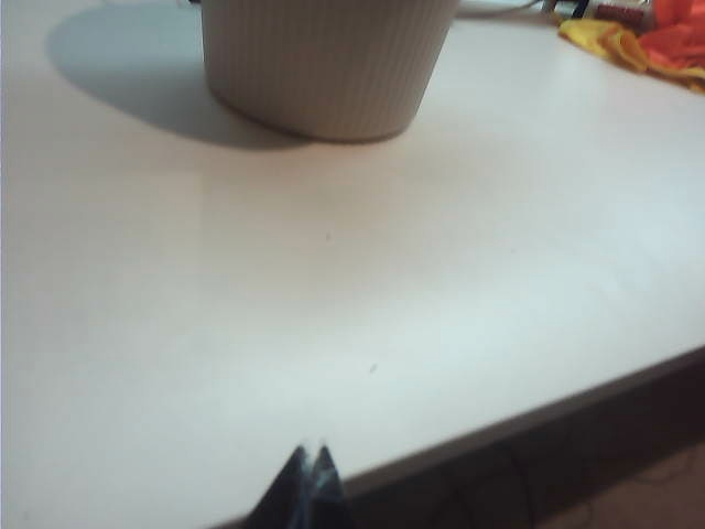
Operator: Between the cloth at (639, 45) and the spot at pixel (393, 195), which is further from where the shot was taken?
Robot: The cloth at (639, 45)
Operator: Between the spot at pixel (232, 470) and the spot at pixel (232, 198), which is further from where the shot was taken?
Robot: The spot at pixel (232, 198)
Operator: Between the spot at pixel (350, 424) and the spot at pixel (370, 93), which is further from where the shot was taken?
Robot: The spot at pixel (370, 93)
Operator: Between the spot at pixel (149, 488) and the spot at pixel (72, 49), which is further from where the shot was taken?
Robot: The spot at pixel (72, 49)
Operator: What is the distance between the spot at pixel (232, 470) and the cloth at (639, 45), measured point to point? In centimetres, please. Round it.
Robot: Approx. 84 centimetres
